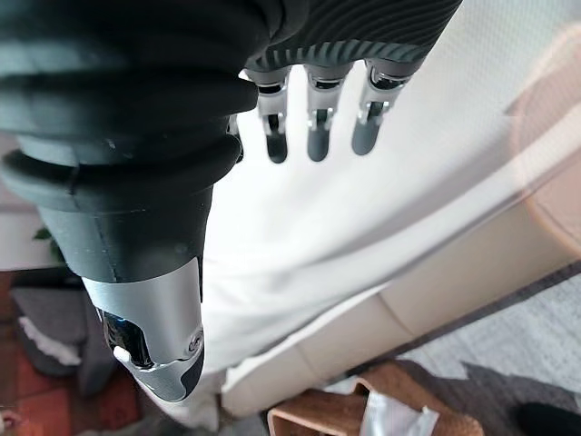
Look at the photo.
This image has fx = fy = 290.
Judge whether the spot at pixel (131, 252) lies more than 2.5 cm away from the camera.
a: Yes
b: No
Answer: a: Yes
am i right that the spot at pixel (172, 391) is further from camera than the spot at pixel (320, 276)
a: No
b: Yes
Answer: a: No
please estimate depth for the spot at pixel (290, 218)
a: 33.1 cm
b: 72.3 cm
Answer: a: 33.1 cm
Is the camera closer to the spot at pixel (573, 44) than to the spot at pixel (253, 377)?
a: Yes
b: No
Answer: a: Yes
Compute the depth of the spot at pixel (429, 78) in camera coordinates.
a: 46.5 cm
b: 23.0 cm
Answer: b: 23.0 cm
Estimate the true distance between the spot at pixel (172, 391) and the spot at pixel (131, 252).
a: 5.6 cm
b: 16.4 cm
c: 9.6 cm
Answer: a: 5.6 cm
